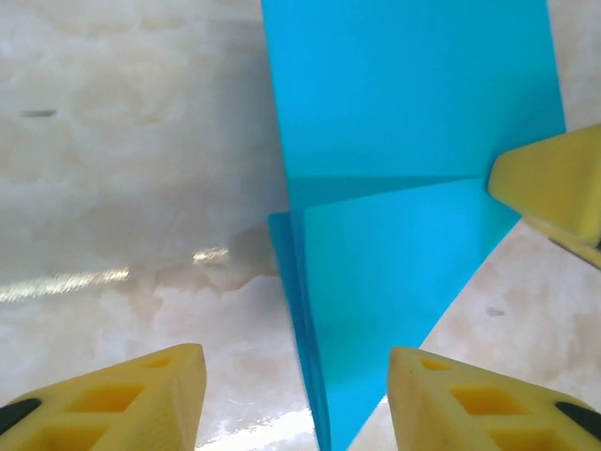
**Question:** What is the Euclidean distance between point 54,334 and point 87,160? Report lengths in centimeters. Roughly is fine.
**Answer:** 7 cm

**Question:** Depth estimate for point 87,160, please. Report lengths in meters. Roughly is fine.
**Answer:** 0.16 m

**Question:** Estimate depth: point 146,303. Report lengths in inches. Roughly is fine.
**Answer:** 6 in

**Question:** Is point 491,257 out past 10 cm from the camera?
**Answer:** Yep

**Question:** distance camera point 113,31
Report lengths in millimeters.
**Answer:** 164 mm

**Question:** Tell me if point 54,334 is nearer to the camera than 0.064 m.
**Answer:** Nope

